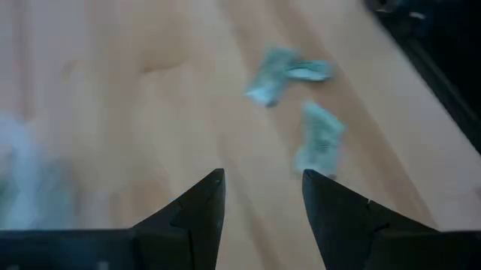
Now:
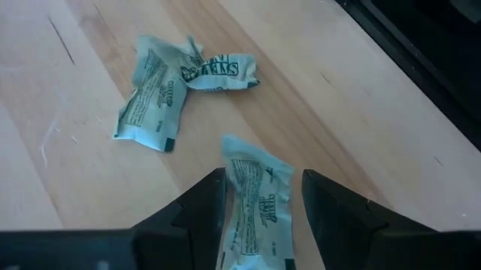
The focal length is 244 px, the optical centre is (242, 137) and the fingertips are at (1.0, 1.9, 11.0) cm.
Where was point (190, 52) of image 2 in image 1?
[292, 55]
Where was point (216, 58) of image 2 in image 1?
[307, 61]
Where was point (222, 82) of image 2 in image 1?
[308, 75]
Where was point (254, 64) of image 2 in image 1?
[330, 68]
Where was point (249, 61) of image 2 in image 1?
[327, 65]
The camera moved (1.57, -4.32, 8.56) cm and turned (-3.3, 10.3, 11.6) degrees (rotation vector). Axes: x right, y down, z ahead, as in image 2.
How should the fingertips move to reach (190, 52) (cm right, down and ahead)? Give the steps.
In image 1: (292, 55)
Lens distortion: small
Corrected for the turn = (292, 55) rotated by (3.3, -10.3, -11.6) degrees = (229, 36)
Parallax in x = 229 - 190 = 39 px
Pixels from centre = 229 - 242 = -13 px
Depth = (focal length * move right - pixels from centre * move ahead) / parallax = (244 * 1.57 - (-13) * 8.56) / 39 = (383.08 - (-111.28)) / 39 = 494.36 / 39 = 12.7 cm
Right of the camera = (x - centre x) * depth / focal length = (190 - 242) * 12.7 / 244 = -2.7 cm
Down from the camera = (y - centre y) * depth / focal length = (52 - 137) * 12.7 / 244 = -4.4 cm
Offset = (right, down, depth) - fingertips = (-2.7, -4.4, 12.7) - (1.0, 1.9, 11.0) = (-3.7, -6.3, 1.7) cm
If I closed now, would that point be between the fingertips? no
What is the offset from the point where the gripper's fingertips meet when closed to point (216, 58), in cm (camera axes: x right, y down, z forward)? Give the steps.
In image 1: (307, 61)
Lens distortion: small
Corrected for the turn = (307, 61) rotated by (3.3, -10.3, -11.6) degrees = (245, 40)
Parallax in x = 245 - 216 = 29 px
Pixels from centre = 245 - 242 = 3 px
Depth = (focal length * move right - pixels from centre * move ahead) / parallax = (244 * 1.57 - 3 * 8.56) / 29 = (383.08 - 25.68) / 29 = 357.4 / 29 = 12.3 cm
Right of the camera = (x - centre x) * depth / focal length = (216 - 242) * 12.3 / 244 = -1.3 cm
Down from the camera = (y - centre y) * depth / focal length = (58 - 137) * 12.3 / 244 = -4.0 cm
Offset = (right, down, depth) - fingertips = (-1.3, -4.0, 12.3) - (1.0, 1.9, 11.0) = (-2.3, -5.9, 1.3) cm
If I closed now, would that point be between the fingertips? no
